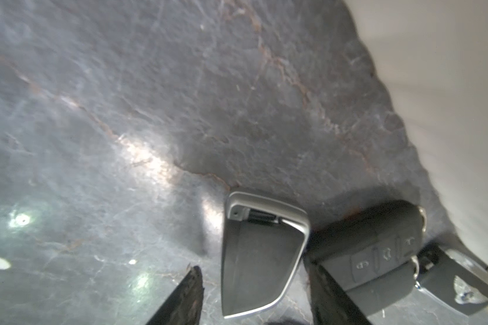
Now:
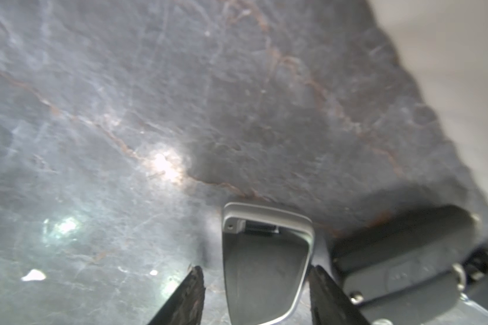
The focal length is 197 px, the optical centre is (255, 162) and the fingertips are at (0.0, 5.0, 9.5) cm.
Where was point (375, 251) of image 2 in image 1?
[345, 242]
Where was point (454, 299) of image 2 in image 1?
[410, 287]
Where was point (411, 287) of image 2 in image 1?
[377, 277]
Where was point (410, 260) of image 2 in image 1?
[372, 250]
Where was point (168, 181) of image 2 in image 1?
[154, 169]
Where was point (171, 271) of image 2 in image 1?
[150, 260]
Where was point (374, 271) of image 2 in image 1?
[340, 260]
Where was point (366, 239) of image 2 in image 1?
[337, 231]
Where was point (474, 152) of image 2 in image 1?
[433, 158]
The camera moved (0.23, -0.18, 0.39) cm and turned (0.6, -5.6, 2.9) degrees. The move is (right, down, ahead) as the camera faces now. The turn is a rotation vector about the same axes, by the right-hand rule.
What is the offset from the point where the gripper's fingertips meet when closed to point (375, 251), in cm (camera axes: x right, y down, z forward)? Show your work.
Same point in image 1: (345, 242)
Lens distortion: small
Corrected for the turn = (345, 242) rotated by (-0.6, 5.6, -2.9) degrees = (374, 243)
Parallax in y = 243 - 251 = -8 px, too small to triangulate
Estimated depth ≈ 8.7 cm
Right of the camera ≈ 5.3 cm
Down from the camera ≈ 3.7 cm
Offset = (right, down, depth) - fingertips = (5.3, 3.7, 8.7) - (0.0, 5.0, 9.5) = (5.3, -1.3, -0.8) cm
Between the fingers? no
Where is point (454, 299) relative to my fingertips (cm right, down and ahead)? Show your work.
Same point in image 1: (410, 287)
Lens distortion: small
Corrected for the turn = (410, 287) rotated by (-0.6, 5.6, -2.9) degrees = (452, 292)
Parallax in y = 292 - 299 = -7 px, too small to triangulate
Estimated depth ≈ 10.2 cm
Right of the camera ≈ 10.4 cm
Down from the camera ≈ 6.7 cm
Offset = (right, down, depth) - fingertips = (10.4, 6.7, 10.2) - (0.0, 5.0, 9.5) = (10.4, 1.7, 0.7) cm
Between the fingers? no
